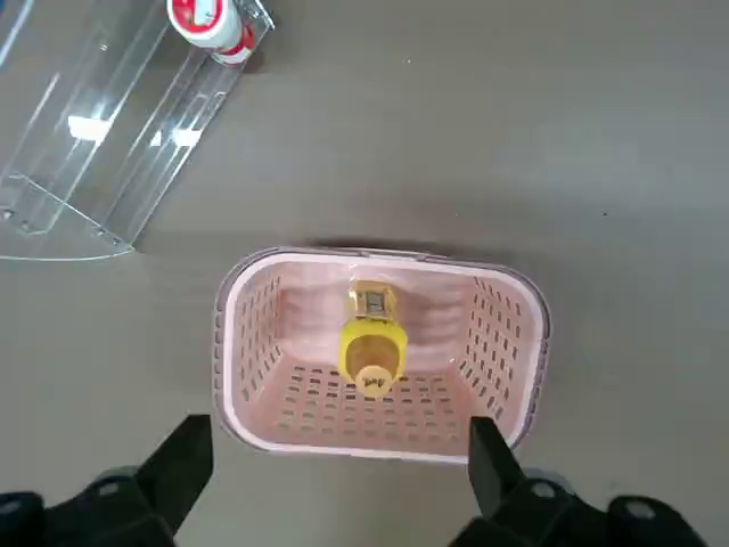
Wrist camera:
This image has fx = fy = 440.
Input: How far is the spot at [423, 303] from where the picture was taken?
Output: Approximately 56.3 cm.
Input: What's the range from the camera to the yellow plastic bottle located at [373, 348]?
Output: Approximately 37.5 cm.
Input: Distance of the pale-pink lattice basket located at [383, 448] from camera < 90 cm? True or false?
Output: True.
Input: i need the depth for the spot at [353, 115]
Output: Approximately 51.4 cm.
Input: please estimate depth for the spot at [673, 309]
Output: Approximately 57.8 cm.
